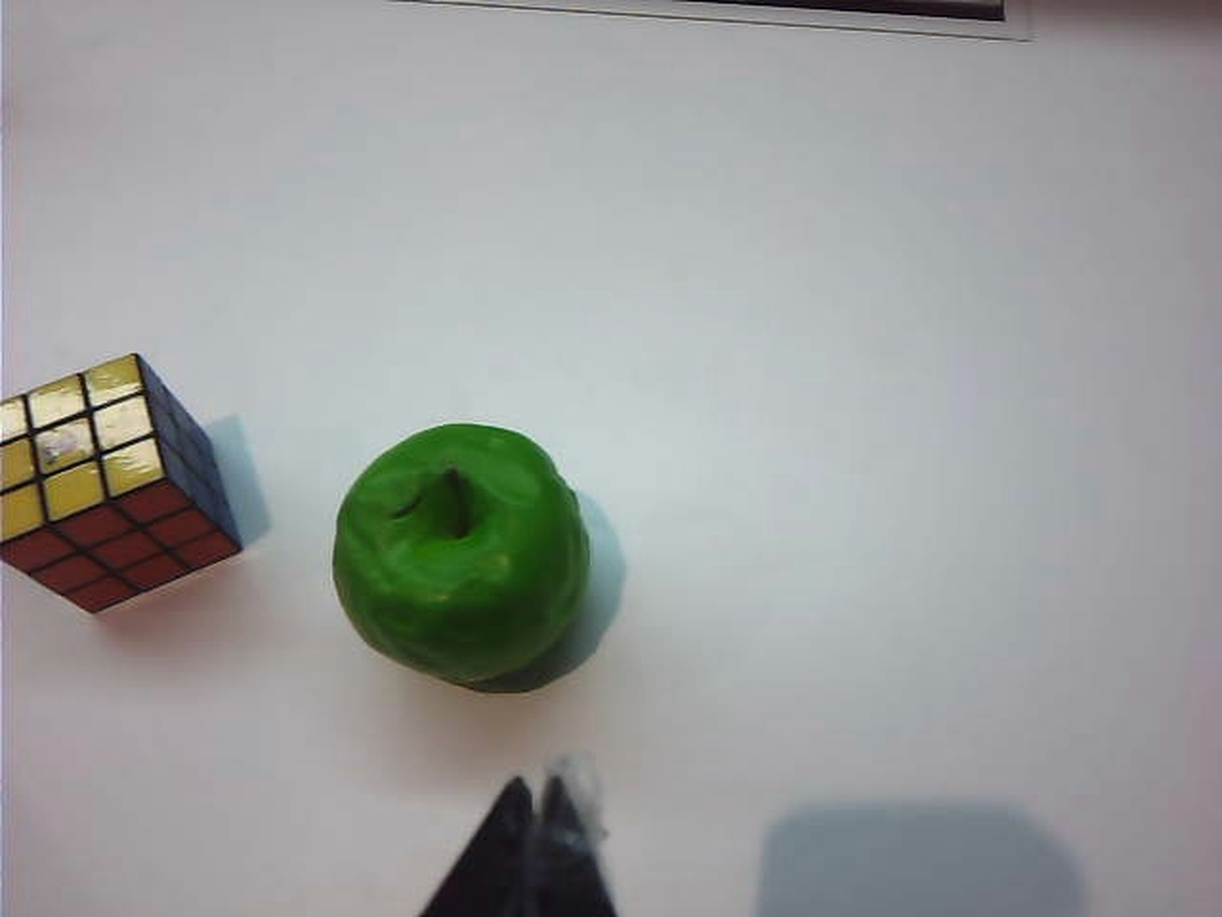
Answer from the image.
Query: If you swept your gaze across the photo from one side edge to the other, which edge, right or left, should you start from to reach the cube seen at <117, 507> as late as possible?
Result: right
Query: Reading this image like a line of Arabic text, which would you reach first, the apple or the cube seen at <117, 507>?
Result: the apple
